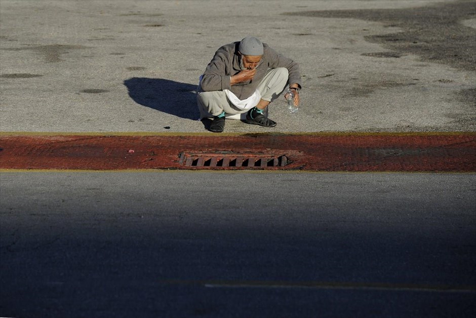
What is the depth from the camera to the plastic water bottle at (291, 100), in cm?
1828.1
